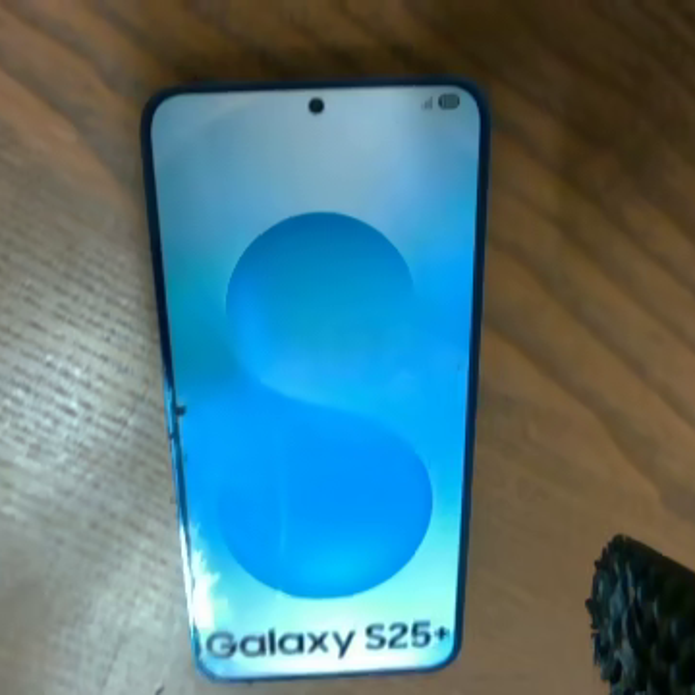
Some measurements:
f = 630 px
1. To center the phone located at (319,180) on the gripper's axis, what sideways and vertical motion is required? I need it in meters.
right 0.006 meters and up 0.044 meters
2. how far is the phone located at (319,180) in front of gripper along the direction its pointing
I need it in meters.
0.071 meters
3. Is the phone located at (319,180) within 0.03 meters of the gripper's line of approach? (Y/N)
N
